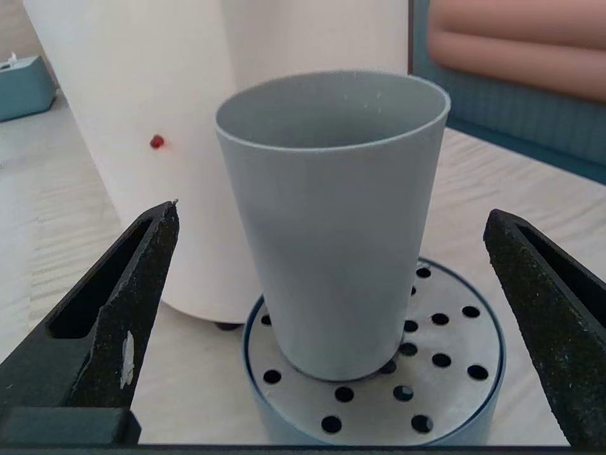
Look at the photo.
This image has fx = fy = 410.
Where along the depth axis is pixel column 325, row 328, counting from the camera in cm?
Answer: 15.8cm.
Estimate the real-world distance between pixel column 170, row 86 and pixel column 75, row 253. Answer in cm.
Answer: 26.0cm.
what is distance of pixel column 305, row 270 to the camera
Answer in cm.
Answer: 14.2cm.
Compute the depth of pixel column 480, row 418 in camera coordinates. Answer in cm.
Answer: 15.9cm.
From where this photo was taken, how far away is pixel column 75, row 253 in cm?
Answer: 37.1cm.
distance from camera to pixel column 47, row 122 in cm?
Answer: 75.0cm.
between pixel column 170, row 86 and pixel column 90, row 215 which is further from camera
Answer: Pixel column 90, row 215.
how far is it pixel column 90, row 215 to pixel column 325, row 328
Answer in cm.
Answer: 35.9cm.
